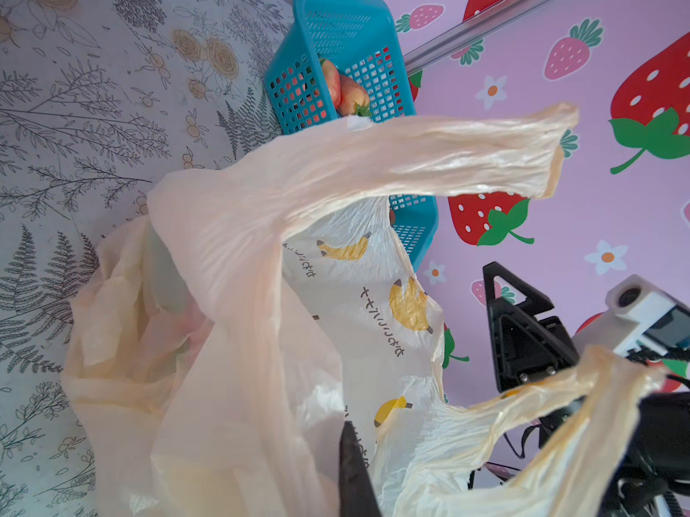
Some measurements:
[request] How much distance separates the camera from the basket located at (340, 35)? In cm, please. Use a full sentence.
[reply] The distance from the camera to the basket located at (340, 35) is 44.1 cm.
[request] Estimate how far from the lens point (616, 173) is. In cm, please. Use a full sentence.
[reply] The camera is separated from point (616, 173) by 55.4 cm.
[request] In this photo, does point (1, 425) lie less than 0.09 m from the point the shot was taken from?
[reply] no
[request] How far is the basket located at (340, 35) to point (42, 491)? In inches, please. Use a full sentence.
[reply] The Euclidean distance from the basket located at (340, 35) to point (42, 491) measures 22.1 in.
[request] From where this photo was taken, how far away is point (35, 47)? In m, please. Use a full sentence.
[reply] The camera sees point (35, 47) at a depth of 0.212 m.
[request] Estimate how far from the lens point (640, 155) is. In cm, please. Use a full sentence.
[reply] Along the camera's viewing axis, point (640, 155) is 53.4 cm out.
